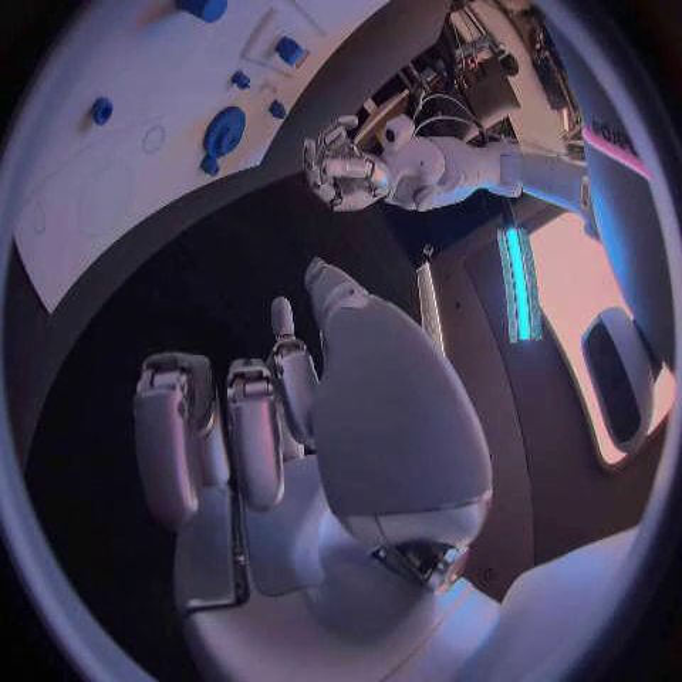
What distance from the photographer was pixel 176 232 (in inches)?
9.56

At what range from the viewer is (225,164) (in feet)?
0.728
